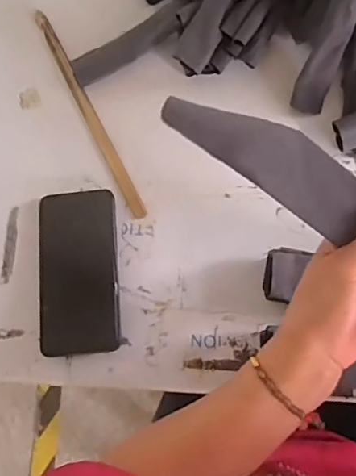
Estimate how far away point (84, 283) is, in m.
0.518
